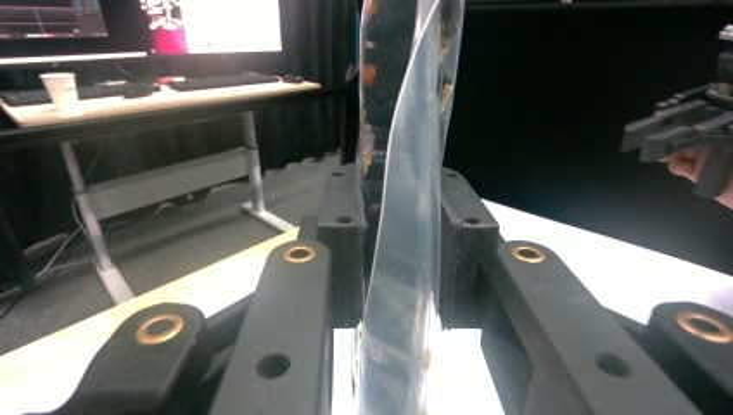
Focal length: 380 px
### the depth at point column 590, row 99?
about 1.11 meters

### How far away does point column 194, row 56 sit from the point where this was shot?
about 1.73 meters

### Let me know the depth of point column 562, row 97.
about 1.17 meters

### Which of point column 633, row 106 and point column 189, row 28 is at the greater distance from the camera?
point column 189, row 28

### What's the depth of point column 19, row 63 in this frame?
about 1.25 meters

### If I'm looking through this camera, how far away is point column 353, row 120?
about 1.66 meters

